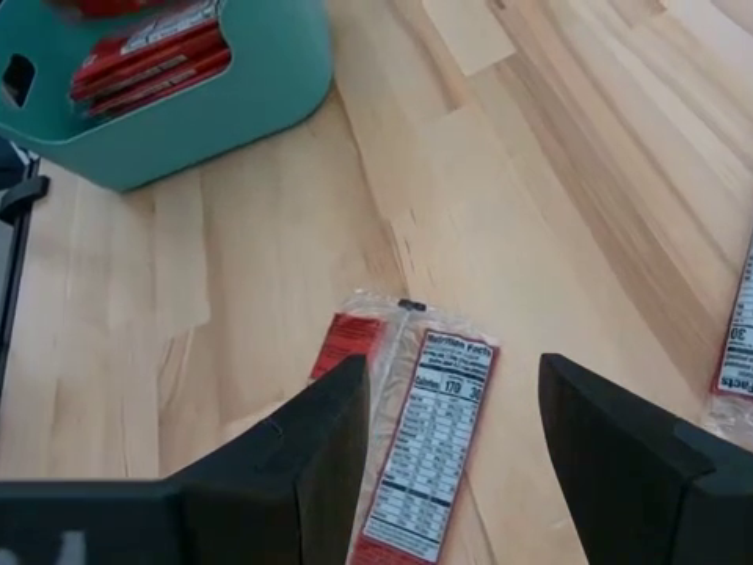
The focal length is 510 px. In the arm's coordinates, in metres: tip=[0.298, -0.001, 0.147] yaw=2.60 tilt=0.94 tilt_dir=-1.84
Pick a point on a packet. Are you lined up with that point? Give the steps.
Packet: at (424, 416)
Going straight down, the gripper lands at: (551, 484)
Error right in the picture: about -0.059 m
Error up in the picture: about 0.036 m
Picture right, in the arm's axes = (cos(yaw), sin(yaw)) = (cos(2.60), sin(2.60)) = (-0.857, 0.516)
Picture up, in the arm's axes = (-sin(yaw), cos(yaw)) = (-0.516, -0.857)
Move = error right * picture right + error up * picture up = -0.059 * (-0.857, 0.516) + 0.036 * (-0.516, -0.857) = (0.032, -0.061) m
Goal = tip + move = (0.298, -0.001) + (0.032, -0.061) = (0.330, -0.062) m
Distance to move = sqrt(0.032^2 + (-0.061)^2) = 0.069 m
Lined up (within 0.02 m)? 0.069 >= 0.02, so no
